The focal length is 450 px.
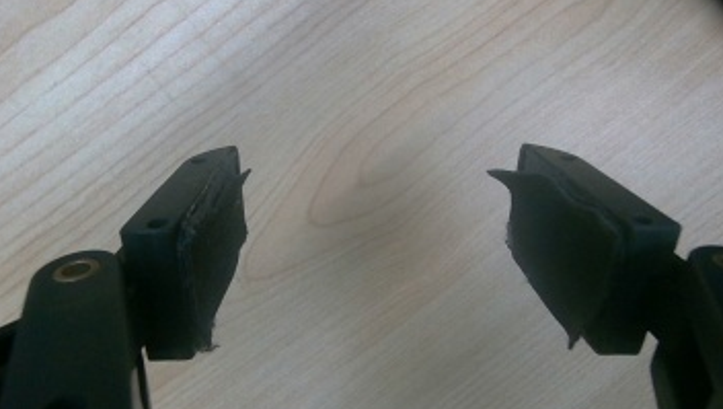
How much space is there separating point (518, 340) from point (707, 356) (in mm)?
103

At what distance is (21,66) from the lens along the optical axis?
0.491 feet

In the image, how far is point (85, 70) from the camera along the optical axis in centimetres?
15.0

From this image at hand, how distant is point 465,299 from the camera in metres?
0.157

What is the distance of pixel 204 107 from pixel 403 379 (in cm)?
11.7

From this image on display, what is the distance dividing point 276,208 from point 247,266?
0.074ft

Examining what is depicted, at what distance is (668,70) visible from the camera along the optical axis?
0.150 m

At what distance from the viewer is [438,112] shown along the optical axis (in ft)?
0.497

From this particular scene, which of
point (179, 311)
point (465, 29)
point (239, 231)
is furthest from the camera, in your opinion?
point (465, 29)

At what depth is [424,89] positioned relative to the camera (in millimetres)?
151

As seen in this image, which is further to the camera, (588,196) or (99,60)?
(99,60)

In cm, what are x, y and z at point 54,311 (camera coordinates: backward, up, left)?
(-6.2, -1.5, 4.3)

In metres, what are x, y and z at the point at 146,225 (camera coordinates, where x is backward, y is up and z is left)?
(-0.072, -0.003, 0.035)

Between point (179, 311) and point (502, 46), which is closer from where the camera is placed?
point (179, 311)

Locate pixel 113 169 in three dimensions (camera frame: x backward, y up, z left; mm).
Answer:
(-153, 12, 87)

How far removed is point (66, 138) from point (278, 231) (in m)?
0.081

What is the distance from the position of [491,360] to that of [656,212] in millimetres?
99

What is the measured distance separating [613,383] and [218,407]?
0.139m

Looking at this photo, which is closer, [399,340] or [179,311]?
[179,311]

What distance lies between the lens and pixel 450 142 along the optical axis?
0.499ft

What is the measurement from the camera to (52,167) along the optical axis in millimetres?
153

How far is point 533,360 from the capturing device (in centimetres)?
15.9

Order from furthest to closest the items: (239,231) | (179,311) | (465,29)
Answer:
(465,29)
(239,231)
(179,311)
